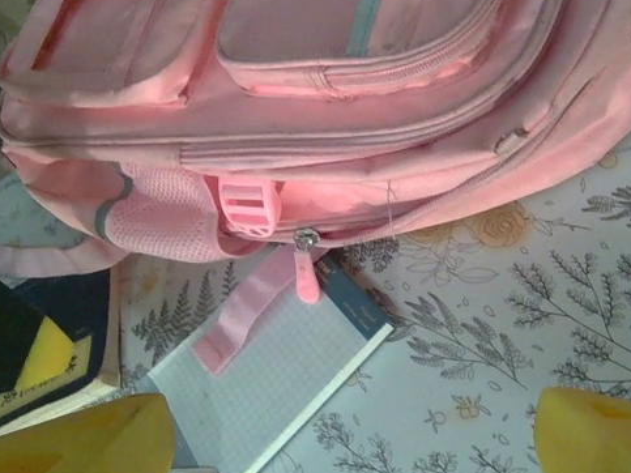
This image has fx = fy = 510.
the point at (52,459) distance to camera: 7 cm
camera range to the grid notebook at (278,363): 29 cm
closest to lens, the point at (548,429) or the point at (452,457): the point at (548,429)
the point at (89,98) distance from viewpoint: 30 cm
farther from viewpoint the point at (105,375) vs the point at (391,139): the point at (105,375)
